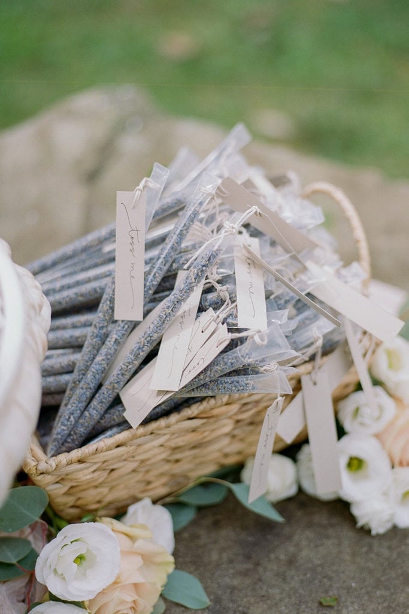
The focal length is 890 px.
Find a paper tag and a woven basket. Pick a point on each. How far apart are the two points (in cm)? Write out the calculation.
Paper tag: pixel (130, 256), depth: about 63.6 cm
Woven basket: pixel (172, 438), depth: about 67.3 cm
Gap in the image plane: about 13.8 cm
Depth gap = 67.3 - 63.6 = 3.7 cm
Straight-line distance = sqrt(gap in the image plane^2 + depth gap^2) = sqrt(13.8^2 + 3.7^2) = 14.3 cm
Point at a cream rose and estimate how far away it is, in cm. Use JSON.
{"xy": [79, 561], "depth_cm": 62.4}
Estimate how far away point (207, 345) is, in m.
0.62
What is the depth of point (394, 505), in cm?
74.5
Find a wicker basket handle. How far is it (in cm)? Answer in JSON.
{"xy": [349, 216], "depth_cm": 77.2}
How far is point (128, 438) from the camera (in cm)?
64.3
